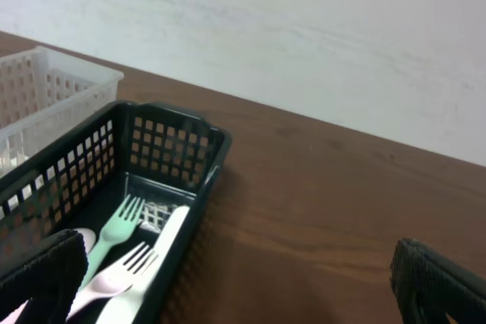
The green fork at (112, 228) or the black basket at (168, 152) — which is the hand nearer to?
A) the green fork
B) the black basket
A) the green fork
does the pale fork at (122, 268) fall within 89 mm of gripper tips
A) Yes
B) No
B) No
